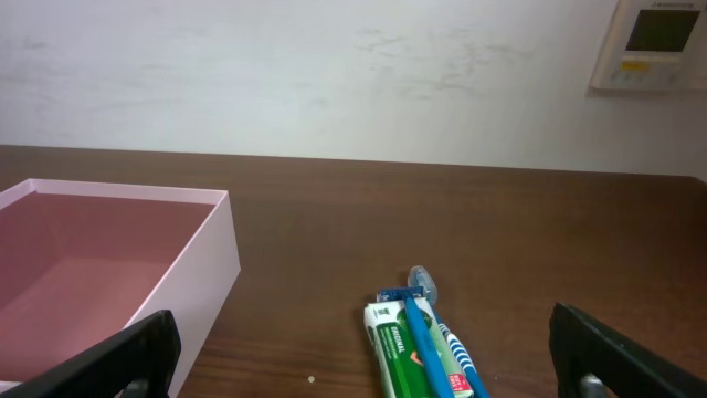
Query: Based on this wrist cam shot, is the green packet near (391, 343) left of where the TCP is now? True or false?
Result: false
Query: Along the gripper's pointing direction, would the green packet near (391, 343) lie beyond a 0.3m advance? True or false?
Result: false
